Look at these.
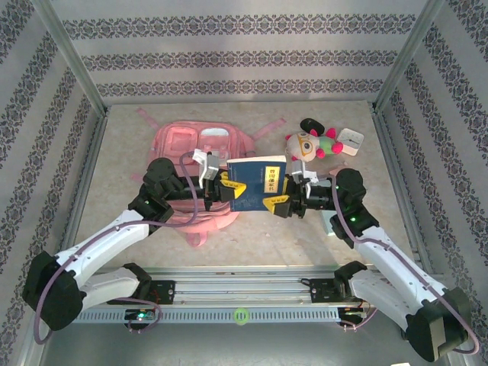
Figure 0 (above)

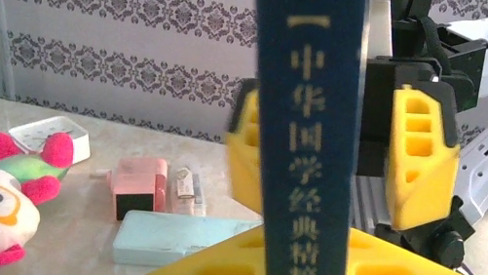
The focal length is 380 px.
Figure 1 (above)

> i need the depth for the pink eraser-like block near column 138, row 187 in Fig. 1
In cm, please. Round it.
48 cm.
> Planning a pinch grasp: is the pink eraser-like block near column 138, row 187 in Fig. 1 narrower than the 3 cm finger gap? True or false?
False.
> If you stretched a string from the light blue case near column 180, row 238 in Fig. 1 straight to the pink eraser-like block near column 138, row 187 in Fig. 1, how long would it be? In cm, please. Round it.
9 cm.
